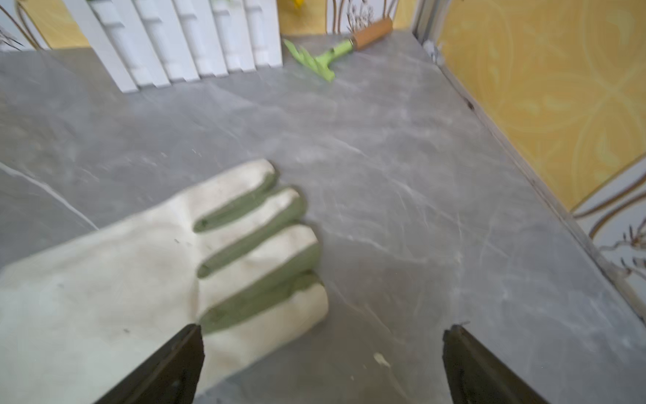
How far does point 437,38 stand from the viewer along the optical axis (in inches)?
16.24

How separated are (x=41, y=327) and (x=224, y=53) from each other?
0.296 metres

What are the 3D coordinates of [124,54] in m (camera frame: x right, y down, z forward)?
(-0.223, -0.154, 0.269)

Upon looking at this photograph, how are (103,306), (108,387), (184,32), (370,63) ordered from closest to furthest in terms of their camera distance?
1. (108,387)
2. (103,306)
3. (184,32)
4. (370,63)

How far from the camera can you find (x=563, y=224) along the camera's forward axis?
24.2 centimetres

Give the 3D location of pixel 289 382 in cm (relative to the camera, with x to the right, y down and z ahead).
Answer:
(-2.1, 10.4, 15.5)

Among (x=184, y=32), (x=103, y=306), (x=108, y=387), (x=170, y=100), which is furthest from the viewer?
(x=170, y=100)

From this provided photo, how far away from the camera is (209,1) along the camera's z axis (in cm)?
26.1

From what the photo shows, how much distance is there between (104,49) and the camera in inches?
10.25

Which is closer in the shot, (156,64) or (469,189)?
(469,189)

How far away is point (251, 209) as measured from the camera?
0.210 metres

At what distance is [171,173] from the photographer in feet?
0.789

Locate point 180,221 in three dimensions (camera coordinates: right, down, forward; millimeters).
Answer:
(-117, 15, 202)

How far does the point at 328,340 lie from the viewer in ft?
0.552

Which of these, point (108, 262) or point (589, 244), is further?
point (589, 244)

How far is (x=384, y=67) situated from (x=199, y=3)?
0.250 meters

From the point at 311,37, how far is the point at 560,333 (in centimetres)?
44.2

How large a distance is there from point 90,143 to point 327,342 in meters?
0.304

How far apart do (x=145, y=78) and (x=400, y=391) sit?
1.271ft

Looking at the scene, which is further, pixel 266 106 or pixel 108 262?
pixel 266 106

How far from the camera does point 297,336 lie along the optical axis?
0.165 meters

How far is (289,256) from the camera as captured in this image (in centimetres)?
18.7

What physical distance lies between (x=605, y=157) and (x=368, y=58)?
293mm
